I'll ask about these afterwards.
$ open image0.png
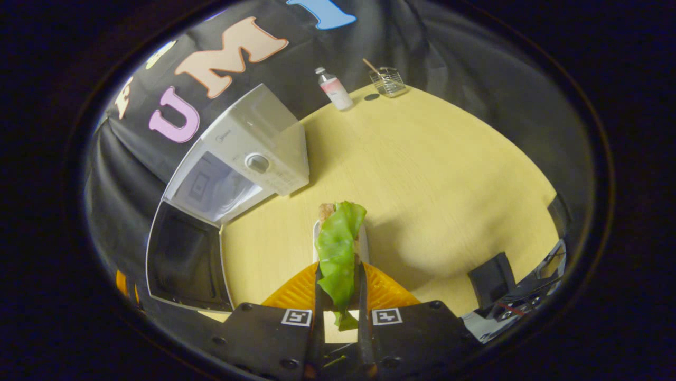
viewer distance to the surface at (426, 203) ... 23 cm
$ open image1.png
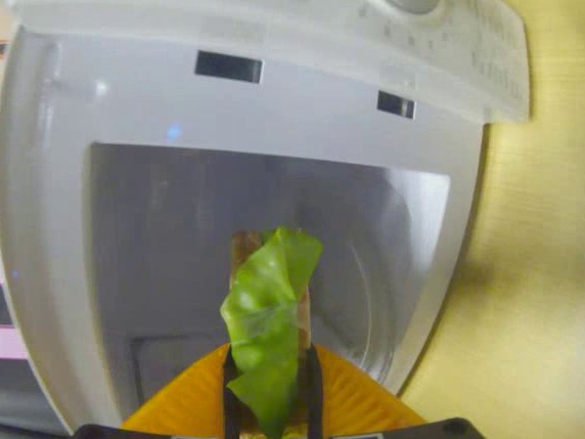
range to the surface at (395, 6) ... 8 cm
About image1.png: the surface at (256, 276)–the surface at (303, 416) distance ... 7 cm
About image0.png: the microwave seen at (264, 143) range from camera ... 26 cm
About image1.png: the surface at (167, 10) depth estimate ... 7 cm
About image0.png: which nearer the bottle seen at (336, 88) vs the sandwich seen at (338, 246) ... The sandwich
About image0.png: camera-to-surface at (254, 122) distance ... 25 cm
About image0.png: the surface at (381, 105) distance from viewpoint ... 42 cm
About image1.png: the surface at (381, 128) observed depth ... 14 cm
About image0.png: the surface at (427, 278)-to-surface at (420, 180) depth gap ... 8 cm
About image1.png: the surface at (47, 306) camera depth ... 9 cm
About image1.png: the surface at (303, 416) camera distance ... 10 cm
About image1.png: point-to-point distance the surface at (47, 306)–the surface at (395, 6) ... 17 cm
